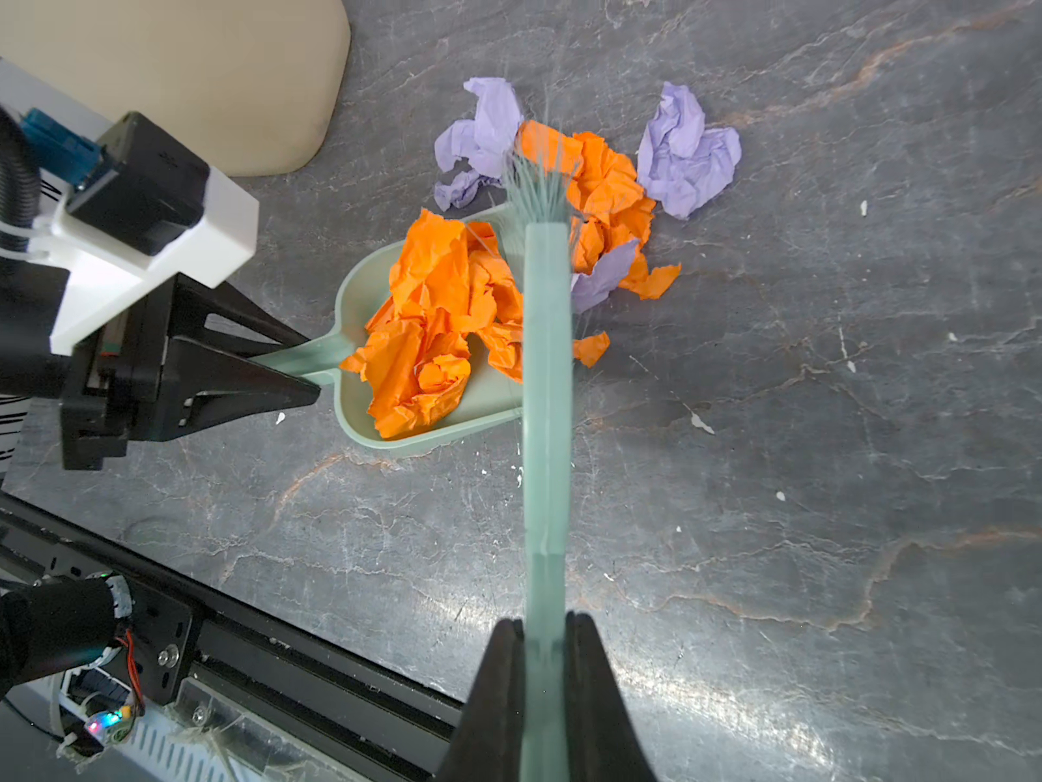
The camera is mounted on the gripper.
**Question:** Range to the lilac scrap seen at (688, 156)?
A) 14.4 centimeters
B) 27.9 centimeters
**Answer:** B) 27.9 centimeters

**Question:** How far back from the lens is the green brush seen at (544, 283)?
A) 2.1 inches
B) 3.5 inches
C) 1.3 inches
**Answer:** B) 3.5 inches

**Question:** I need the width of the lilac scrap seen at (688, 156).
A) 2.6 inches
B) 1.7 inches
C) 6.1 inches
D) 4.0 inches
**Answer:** A) 2.6 inches

